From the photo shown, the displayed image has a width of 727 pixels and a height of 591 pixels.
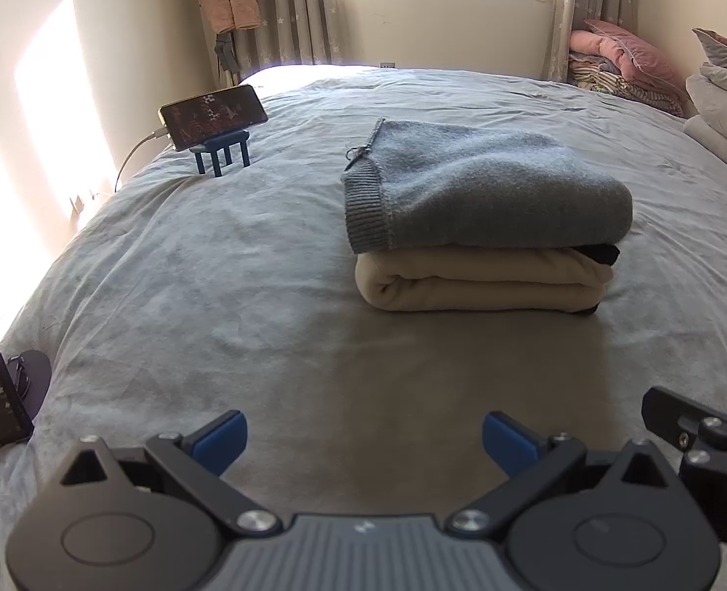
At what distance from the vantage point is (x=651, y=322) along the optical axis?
233mm

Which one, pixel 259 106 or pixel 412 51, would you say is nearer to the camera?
pixel 259 106

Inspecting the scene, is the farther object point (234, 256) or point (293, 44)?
point (293, 44)

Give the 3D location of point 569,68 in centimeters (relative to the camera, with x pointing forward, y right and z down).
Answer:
(163.3, 122.1, -139.3)

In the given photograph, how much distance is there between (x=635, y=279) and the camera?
0.882 ft

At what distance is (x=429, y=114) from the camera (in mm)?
625

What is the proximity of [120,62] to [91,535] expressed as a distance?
5.755 feet

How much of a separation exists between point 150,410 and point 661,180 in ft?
2.46

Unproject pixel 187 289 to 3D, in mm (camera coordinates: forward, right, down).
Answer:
(284, -148, -7)

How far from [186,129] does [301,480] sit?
1.556ft

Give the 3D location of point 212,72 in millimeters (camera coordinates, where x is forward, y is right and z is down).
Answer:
(1732, -875, -1327)

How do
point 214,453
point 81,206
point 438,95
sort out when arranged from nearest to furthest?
point 214,453
point 438,95
point 81,206

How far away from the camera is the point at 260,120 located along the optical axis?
51.5 cm

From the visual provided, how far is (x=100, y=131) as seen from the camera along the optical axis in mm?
1040

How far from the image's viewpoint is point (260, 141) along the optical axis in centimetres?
56.4

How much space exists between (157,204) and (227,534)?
1.508 feet

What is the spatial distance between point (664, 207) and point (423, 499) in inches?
20.13

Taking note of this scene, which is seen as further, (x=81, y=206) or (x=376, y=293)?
(x=81, y=206)

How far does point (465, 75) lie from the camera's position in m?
1.01

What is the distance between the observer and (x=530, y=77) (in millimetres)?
1847

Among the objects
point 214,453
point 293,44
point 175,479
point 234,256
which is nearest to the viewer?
point 175,479

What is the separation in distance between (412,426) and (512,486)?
0.13 metres

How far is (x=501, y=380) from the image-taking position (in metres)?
0.21
